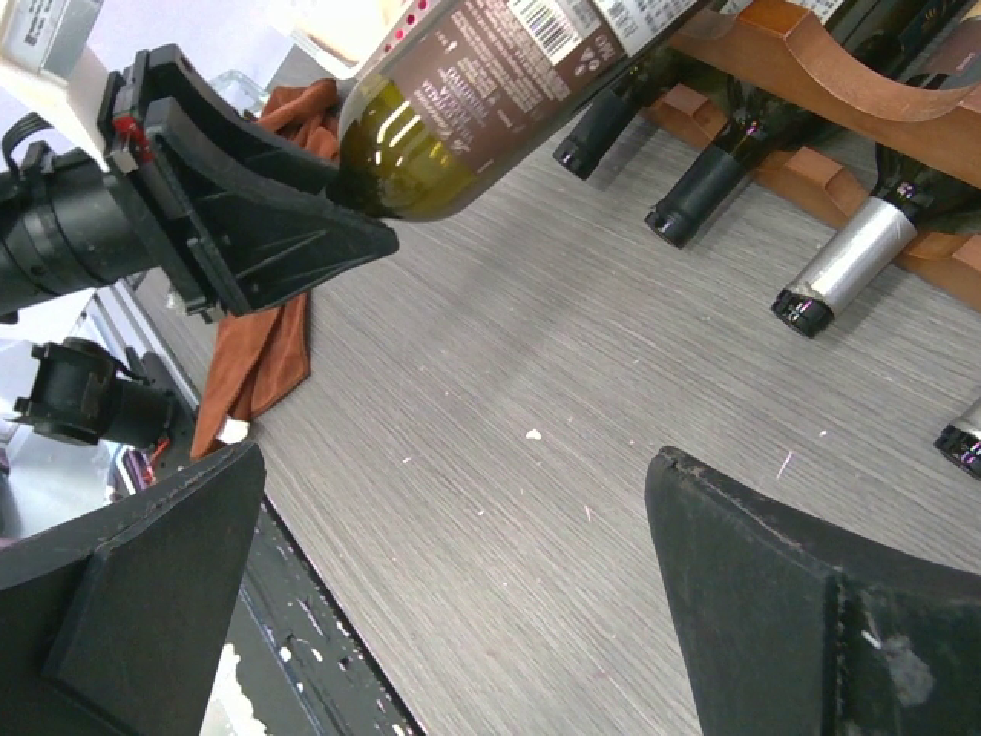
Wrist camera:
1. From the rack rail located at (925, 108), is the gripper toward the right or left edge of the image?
left
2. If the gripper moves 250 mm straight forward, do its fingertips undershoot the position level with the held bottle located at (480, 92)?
no
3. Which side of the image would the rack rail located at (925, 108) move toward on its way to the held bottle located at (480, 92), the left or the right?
left
